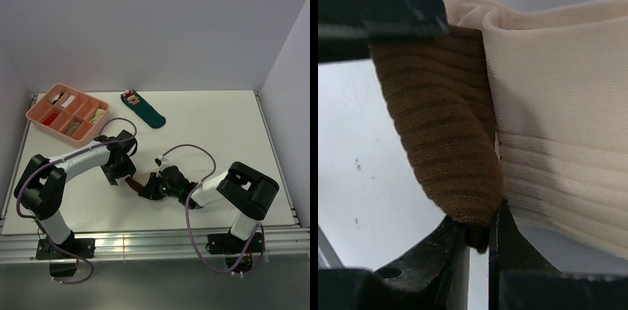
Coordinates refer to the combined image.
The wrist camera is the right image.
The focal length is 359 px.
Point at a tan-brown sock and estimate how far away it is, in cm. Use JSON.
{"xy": [443, 128], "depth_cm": 12.8}
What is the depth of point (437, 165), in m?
0.127
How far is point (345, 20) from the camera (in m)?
0.100
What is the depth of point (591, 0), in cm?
12.3
